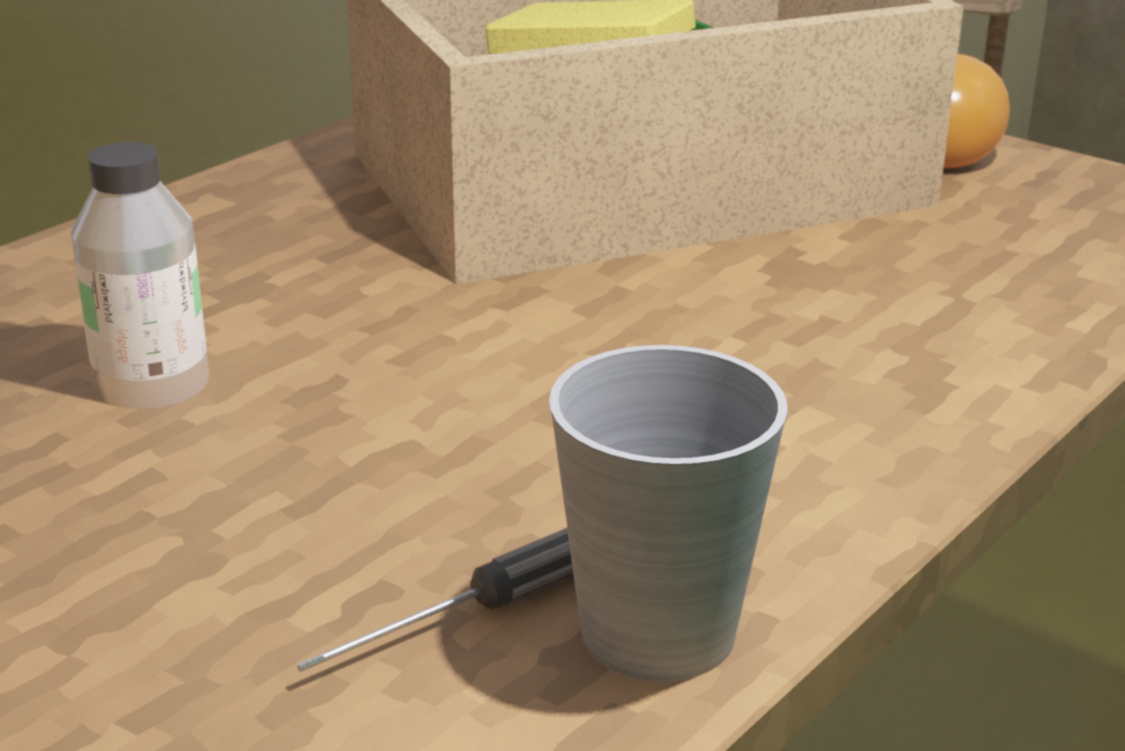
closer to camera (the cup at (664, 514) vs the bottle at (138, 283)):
cup
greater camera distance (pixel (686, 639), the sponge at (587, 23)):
sponge at (587, 23)
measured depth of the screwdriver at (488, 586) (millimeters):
635
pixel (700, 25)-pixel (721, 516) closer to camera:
pixel (721, 516)
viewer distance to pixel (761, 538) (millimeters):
688
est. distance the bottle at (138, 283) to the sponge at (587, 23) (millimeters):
326
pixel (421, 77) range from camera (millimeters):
889
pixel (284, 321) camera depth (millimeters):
856
